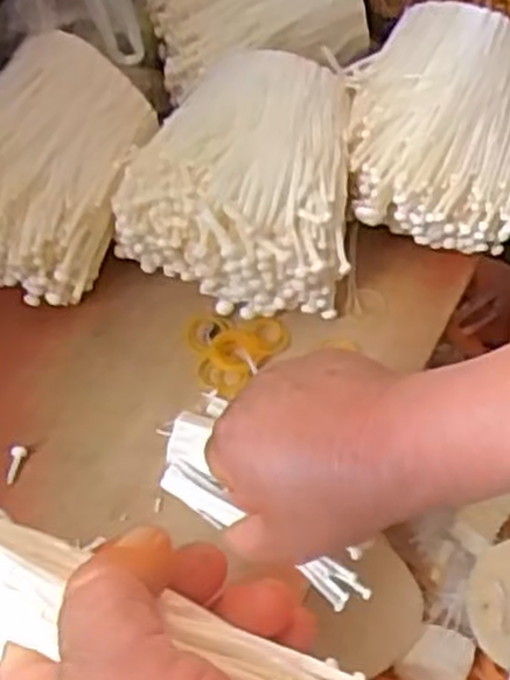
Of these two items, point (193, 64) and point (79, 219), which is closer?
point (79, 219)

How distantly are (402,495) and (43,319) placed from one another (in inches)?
9.41

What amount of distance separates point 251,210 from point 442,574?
250 mm

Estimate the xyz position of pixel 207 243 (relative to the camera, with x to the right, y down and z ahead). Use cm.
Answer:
(-2.3, -4.7, 47.2)

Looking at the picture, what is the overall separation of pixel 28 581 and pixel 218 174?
28.3 cm

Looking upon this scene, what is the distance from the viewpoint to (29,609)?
236mm

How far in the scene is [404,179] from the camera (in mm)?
494

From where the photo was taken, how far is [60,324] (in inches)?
19.79

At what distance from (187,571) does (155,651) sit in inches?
2.09

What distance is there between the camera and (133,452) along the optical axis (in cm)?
46.9

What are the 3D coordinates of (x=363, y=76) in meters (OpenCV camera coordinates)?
(0.060, -0.140, 0.512)

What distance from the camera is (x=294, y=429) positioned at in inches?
14.56

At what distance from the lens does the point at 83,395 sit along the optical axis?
485 millimetres

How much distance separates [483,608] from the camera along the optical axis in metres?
0.52

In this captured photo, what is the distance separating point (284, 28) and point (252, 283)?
0.502ft

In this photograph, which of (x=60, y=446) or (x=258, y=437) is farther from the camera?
(x=60, y=446)

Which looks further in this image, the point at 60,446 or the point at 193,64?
the point at 193,64

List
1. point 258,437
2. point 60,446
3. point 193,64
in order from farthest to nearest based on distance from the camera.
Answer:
point 193,64 → point 60,446 → point 258,437

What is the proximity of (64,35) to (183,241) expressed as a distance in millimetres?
124

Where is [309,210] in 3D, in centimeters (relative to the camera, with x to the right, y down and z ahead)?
(2.9, -6.5, 47.6)

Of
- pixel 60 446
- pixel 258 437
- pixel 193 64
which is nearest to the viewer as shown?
pixel 258 437

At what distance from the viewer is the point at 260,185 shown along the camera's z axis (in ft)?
1.55

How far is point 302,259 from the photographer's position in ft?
1.57
